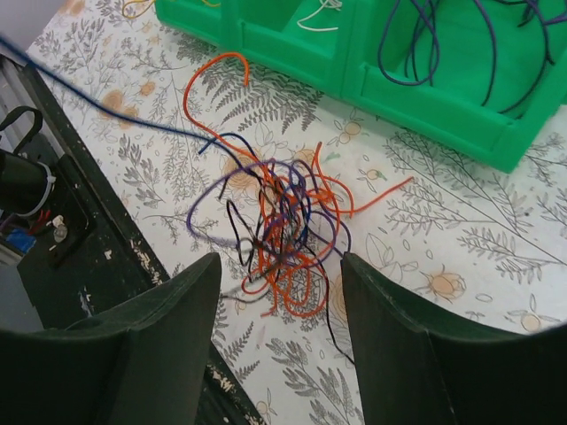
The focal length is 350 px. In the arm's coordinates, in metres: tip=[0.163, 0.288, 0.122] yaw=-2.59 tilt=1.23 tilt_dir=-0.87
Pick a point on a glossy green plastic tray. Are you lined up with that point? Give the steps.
Glossy green plastic tray: pixel (333, 61)
Spot straight below the gripper: (344, 289)
Gap right in the picture ≈ 0.015 m (measured parallel to the ground, though from here the point appears left of the landing spot)
Gap up in the picture ≈ 0.147 m
Picture right, in the arm's axes = (cos(yaw), sin(yaw)) = (cos(-2.59), sin(-2.59)) = (-0.852, -0.524)
Picture up, in the arm's axes = (-sin(yaw), cos(yaw)) = (0.524, -0.852)
Move = gap right × picture right + gap up × picture up = 0.015 × (-0.852, -0.524) + 0.147 × (0.524, -0.852) = (0.064, -0.133) m
Goal = tip + move = (0.163, 0.288) + (0.064, -0.133) = (0.227, 0.155) m
Distance to move = √(0.064² + (-0.133)²) = 0.148 m
Lined up (within 0.02 m)? 0.148 ≥ 0.02, so no
